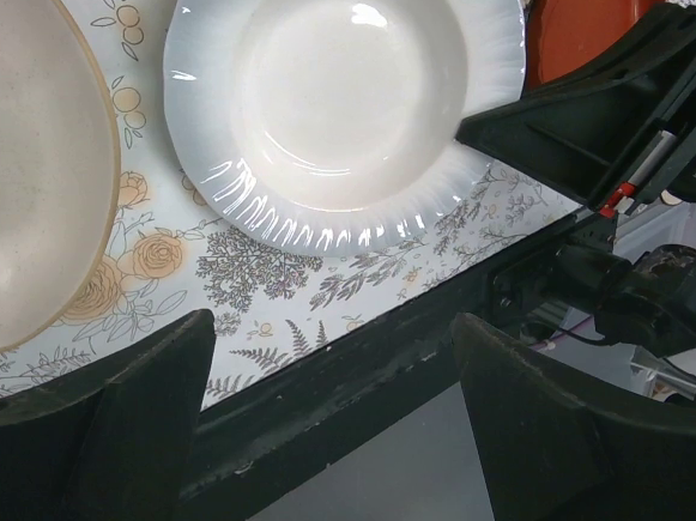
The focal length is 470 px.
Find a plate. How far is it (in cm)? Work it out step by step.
Position in the image: (320, 91)
Edge pixels: (167, 115), (466, 115)
Size in the image = 466 - 167 = 299 px
Real size ≈ 15.6 cm
Distance from the camera = focal length * real size / size in the image = 470 * 15.6 / 299 = 24.5 cm
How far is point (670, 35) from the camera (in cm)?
22.0
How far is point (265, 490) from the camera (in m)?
0.37
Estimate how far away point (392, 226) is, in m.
0.29
